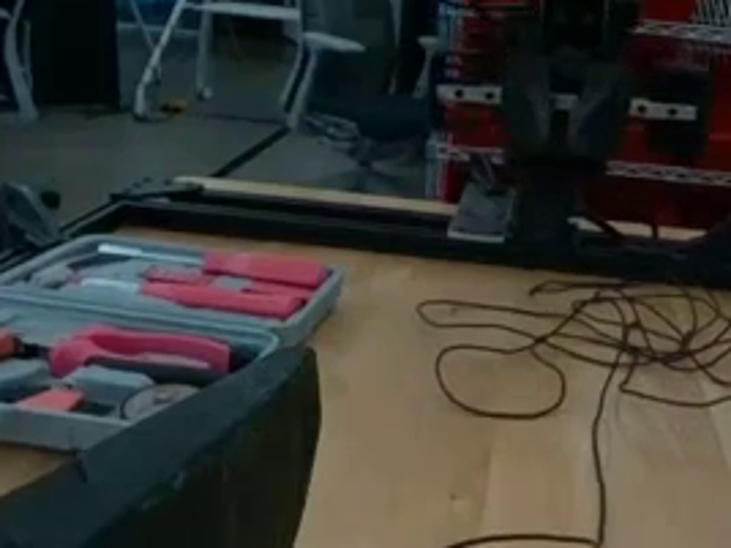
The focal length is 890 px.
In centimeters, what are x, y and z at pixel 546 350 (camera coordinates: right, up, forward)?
(12.5, -5.3, 59.9)

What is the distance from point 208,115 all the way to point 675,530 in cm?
420.6

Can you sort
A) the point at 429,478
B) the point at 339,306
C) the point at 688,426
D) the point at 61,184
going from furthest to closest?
the point at 61,184 > the point at 339,306 > the point at 688,426 > the point at 429,478

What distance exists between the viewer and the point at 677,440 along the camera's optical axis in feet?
1.592

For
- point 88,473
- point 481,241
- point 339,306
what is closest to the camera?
point 88,473

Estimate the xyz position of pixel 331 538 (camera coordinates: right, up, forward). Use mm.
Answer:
(-13, -117, 405)

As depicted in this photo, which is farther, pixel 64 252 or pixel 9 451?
pixel 64 252

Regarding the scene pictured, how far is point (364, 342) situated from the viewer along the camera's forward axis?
1.970ft

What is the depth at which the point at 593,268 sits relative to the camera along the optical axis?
74.0cm

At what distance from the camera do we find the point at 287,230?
79.1 centimetres

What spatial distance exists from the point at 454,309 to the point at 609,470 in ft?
0.732

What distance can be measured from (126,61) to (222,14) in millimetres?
534

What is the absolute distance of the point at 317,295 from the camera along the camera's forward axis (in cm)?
61.2

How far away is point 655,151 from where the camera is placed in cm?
57.2

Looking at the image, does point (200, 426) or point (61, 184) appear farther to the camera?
point (61, 184)

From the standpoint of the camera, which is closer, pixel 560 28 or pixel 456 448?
pixel 456 448

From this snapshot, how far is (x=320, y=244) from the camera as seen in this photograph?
0.784 metres

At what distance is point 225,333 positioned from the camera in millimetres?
554

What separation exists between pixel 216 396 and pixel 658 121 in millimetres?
519

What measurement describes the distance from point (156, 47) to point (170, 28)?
182mm

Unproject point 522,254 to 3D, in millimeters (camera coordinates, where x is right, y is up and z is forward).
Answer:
(136, 16, 751)

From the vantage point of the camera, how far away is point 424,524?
0.413 m

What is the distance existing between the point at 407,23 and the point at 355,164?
0.588m
